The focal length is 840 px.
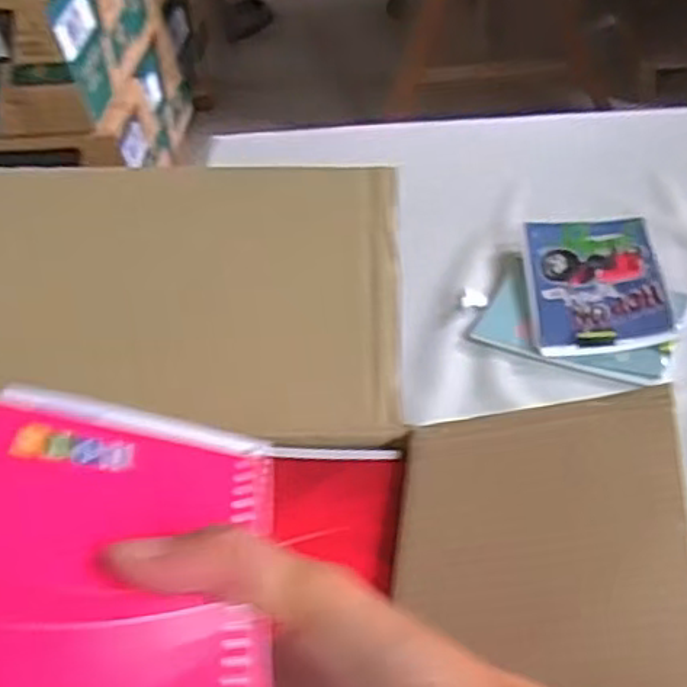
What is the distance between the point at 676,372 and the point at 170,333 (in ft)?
1.91

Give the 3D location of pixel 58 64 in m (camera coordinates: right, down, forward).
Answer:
(-0.657, -0.644, 2.390)

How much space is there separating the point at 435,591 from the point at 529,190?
886mm

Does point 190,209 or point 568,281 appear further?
point 568,281

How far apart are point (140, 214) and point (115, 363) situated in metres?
0.09

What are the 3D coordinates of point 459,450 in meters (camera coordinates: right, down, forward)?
(0.060, 0.056, 0.433)

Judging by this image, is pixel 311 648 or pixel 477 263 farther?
pixel 477 263

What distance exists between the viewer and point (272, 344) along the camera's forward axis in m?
0.49

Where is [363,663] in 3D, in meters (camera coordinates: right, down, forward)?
(0.005, 0.087, 0.221)

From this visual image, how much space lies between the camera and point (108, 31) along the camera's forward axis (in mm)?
2698

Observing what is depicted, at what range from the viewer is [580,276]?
100.0 centimetres

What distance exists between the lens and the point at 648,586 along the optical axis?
1.076 feet

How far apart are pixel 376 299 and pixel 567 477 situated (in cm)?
14.4

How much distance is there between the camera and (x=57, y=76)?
7.973ft

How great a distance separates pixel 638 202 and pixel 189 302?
2.682 feet

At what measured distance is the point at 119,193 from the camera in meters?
0.54

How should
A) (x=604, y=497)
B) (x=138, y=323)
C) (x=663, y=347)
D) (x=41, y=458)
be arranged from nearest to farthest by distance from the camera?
(x=41, y=458) < (x=604, y=497) < (x=138, y=323) < (x=663, y=347)

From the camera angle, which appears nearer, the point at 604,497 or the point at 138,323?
the point at 604,497

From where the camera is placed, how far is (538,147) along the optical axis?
1.25m

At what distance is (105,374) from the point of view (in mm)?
513

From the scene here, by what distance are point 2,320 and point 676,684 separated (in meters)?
0.41

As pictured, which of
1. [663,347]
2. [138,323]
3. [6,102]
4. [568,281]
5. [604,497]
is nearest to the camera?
[604,497]

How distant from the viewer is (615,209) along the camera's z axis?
3.754ft
